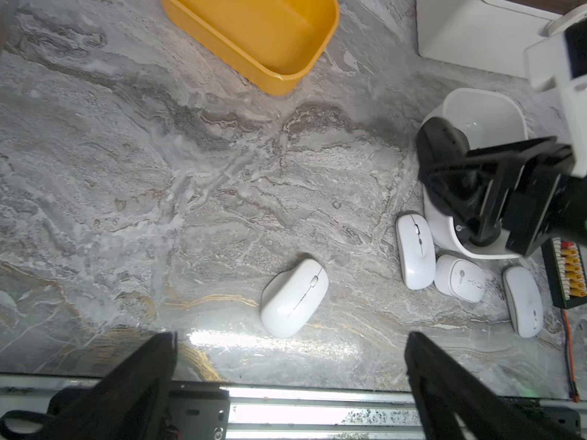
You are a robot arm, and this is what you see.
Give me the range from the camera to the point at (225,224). Approx. 34.5 cm
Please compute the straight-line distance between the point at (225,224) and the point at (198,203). Approx. 4.5 cm
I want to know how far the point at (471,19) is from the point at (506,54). Approx. 13.4 cm
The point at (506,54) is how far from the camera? Approx. 43.2 cm
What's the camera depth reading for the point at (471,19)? Approx. 36.1 cm
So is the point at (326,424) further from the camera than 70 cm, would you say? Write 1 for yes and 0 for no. 0
